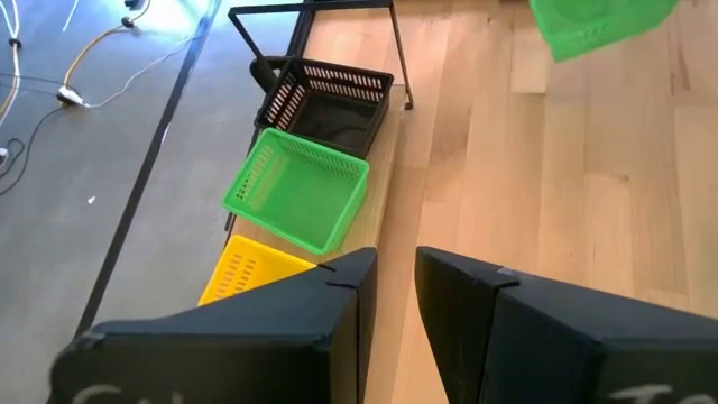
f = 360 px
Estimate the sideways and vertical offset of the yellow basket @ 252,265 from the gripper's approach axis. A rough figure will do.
145 mm to the left / 166 mm down
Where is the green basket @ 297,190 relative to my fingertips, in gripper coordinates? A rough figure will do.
97 mm to the left / 92 mm down / 369 mm forward
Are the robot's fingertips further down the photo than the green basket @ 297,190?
yes
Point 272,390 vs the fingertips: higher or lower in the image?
lower
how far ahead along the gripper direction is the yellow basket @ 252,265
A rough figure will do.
~298 mm
